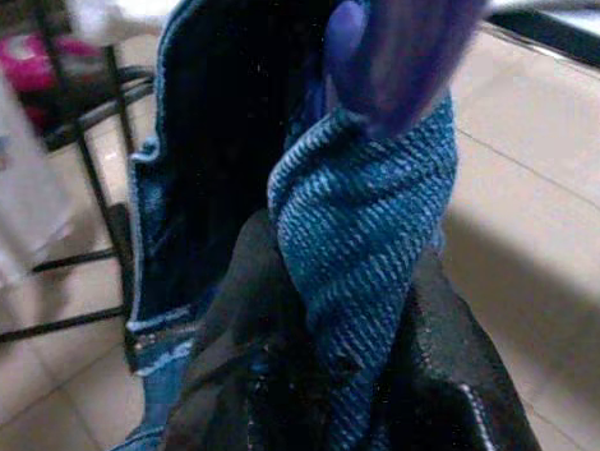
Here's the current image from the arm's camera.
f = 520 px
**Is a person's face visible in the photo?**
No

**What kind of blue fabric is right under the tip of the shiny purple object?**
Denim

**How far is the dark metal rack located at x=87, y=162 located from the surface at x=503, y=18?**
roughly 42.9 centimetres

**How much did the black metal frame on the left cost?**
The photo can't show what the frame cost.

